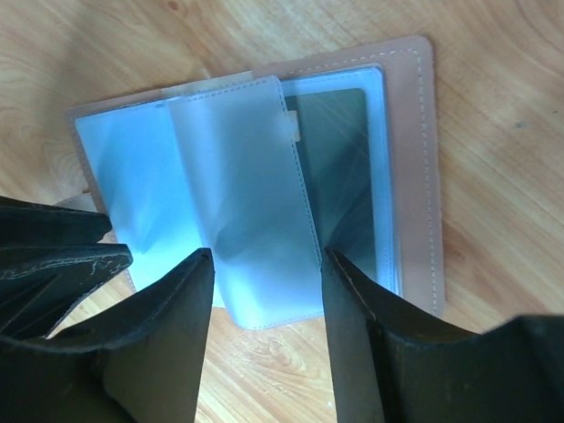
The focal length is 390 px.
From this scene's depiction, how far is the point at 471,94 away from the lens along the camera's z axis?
124mm

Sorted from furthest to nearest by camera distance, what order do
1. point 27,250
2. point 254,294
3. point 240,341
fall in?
1. point 240,341
2. point 254,294
3. point 27,250

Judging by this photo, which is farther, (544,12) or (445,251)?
(445,251)

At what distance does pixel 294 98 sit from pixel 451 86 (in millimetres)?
50

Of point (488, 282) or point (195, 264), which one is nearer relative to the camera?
point (195, 264)

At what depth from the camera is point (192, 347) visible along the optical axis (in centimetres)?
10.8

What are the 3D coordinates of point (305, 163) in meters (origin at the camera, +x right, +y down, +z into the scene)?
(0.008, -0.017, 0.141)

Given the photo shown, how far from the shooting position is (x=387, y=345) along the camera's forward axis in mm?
64

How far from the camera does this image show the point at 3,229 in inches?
5.91

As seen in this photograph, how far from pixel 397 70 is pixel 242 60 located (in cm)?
5.5

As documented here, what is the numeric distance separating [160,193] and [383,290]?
0.110 metres

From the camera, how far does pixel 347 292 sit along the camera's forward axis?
0.097 m

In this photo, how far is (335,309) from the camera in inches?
4.43

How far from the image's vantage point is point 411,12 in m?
0.120

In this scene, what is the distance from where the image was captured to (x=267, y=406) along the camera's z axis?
0.218 metres

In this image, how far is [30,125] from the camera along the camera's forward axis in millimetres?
191

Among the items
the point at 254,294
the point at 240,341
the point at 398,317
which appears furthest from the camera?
the point at 240,341

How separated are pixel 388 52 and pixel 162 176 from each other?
0.335 feet

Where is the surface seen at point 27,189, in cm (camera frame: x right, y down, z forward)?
(-14.3, -1.2, 21.1)

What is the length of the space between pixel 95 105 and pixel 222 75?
0.218ft

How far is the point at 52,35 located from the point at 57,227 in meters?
0.084

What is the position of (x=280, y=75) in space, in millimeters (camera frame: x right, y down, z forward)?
(-1, -49, 140)

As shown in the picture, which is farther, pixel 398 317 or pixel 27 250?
pixel 27 250
